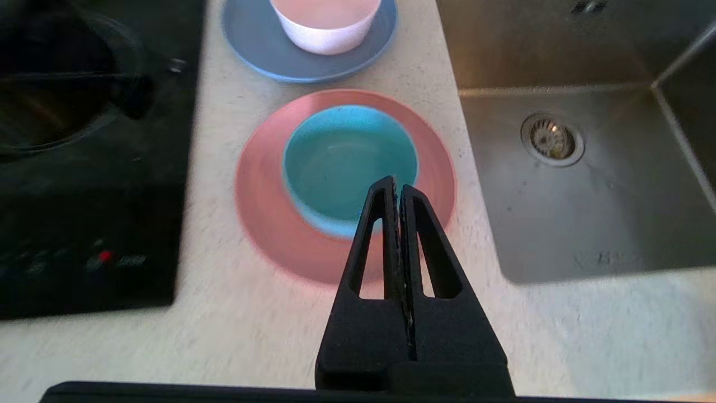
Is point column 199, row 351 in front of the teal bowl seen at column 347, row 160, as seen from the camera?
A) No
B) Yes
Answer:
B
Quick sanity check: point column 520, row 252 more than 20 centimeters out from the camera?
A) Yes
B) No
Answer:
A
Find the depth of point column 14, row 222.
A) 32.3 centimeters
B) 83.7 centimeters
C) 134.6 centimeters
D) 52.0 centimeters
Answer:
A
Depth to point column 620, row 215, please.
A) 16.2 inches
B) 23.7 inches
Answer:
B
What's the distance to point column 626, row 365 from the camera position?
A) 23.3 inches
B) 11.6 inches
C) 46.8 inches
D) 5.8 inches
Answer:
B
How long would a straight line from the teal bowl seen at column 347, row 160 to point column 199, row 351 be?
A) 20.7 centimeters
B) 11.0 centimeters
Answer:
A
